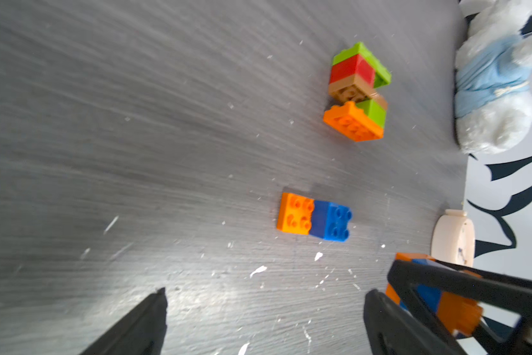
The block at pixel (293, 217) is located 0.10 metres from the end effector's fingertips.
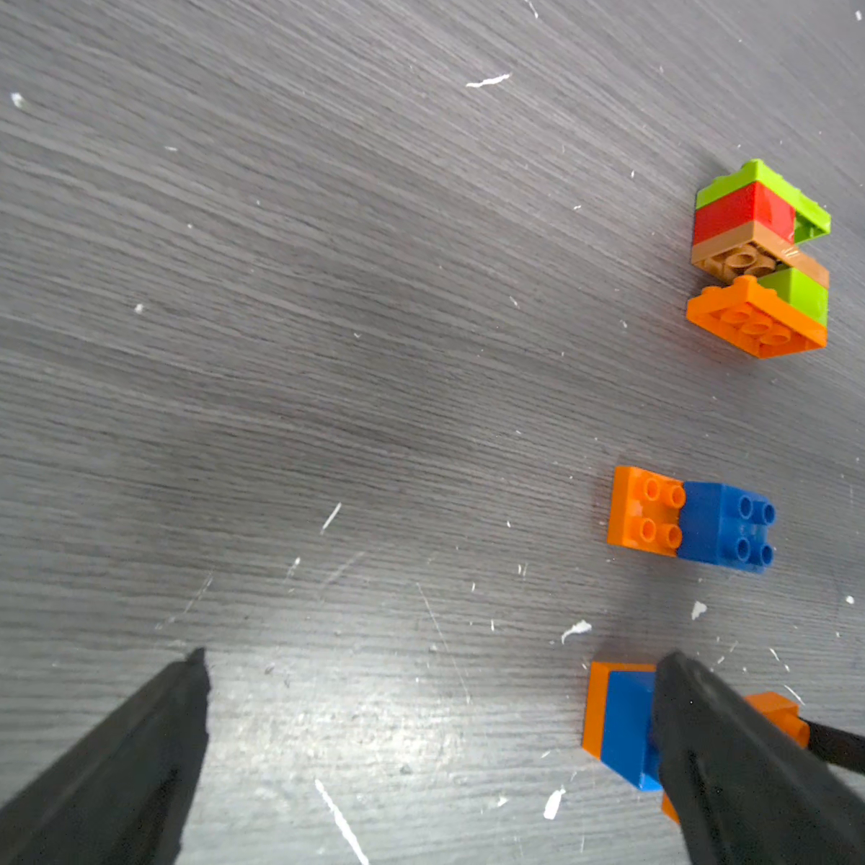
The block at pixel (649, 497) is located 0.14 metres from the end effector's fingertips.
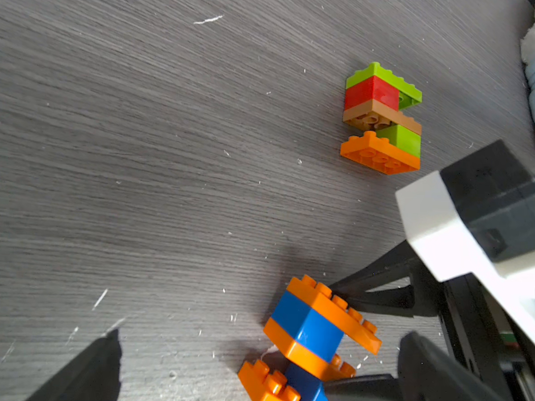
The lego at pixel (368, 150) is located 0.19 metres from the end effector's fingertips.
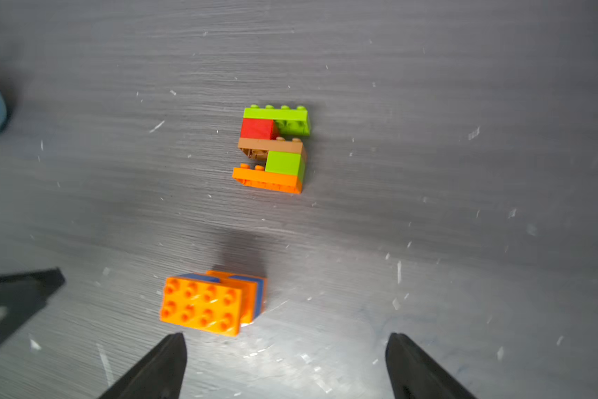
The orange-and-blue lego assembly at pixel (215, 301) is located 0.09 metres from the end effector's fingertips.
